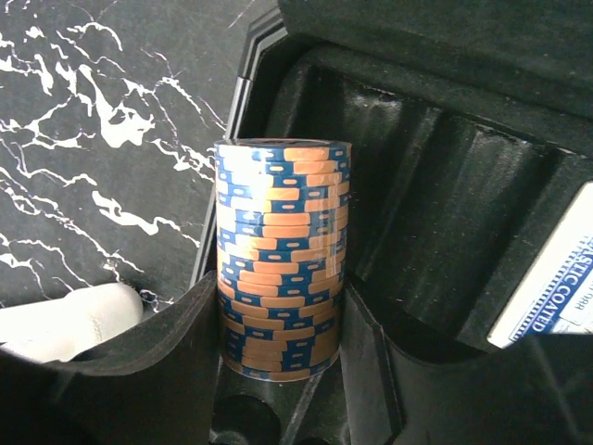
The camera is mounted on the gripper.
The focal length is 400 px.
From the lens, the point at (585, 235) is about 13 cm away.
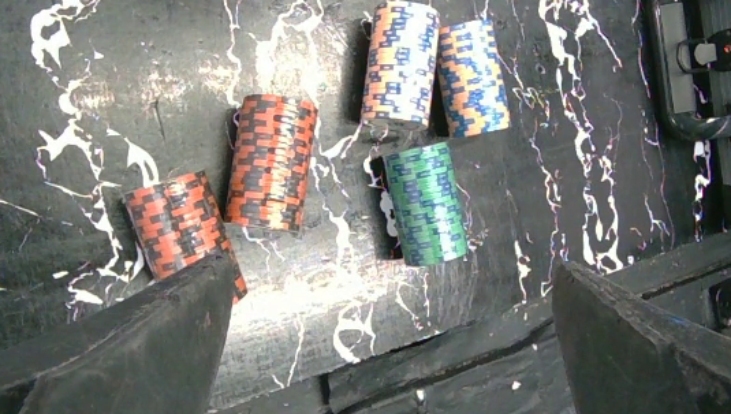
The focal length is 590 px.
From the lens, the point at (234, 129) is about 33 cm away.
